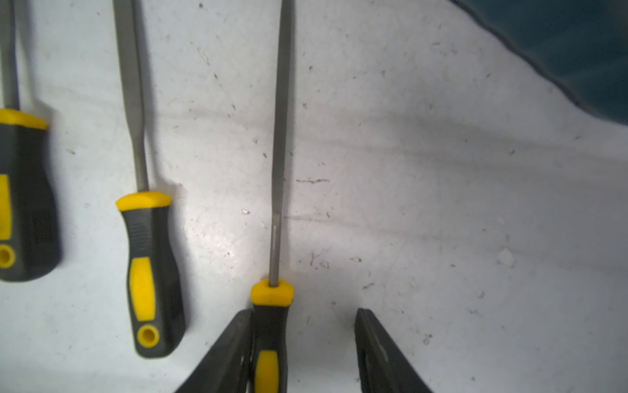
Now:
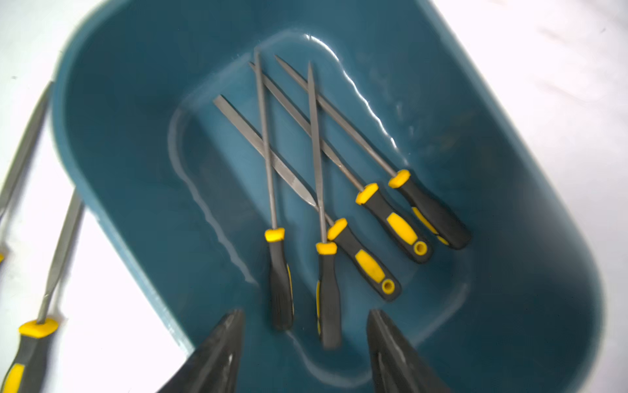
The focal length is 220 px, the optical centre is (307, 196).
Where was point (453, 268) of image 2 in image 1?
out of view
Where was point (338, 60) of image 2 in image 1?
out of view
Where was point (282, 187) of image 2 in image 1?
out of view
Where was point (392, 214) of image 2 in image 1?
out of view
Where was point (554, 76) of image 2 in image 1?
out of view
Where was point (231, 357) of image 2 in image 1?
on the gripper
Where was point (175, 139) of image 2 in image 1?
out of view
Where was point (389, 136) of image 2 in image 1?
out of view
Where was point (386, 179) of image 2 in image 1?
out of view
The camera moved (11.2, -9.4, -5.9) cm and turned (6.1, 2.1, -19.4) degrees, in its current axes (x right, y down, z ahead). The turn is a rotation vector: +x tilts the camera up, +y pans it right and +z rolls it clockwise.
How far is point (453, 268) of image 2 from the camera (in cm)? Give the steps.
Same point in image 1: out of view, so can't triangulate
Estimated depth ≈ 15.5 cm
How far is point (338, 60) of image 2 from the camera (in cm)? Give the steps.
Same point in image 1: out of view, so can't triangulate
Estimated depth ≈ 15.7 cm
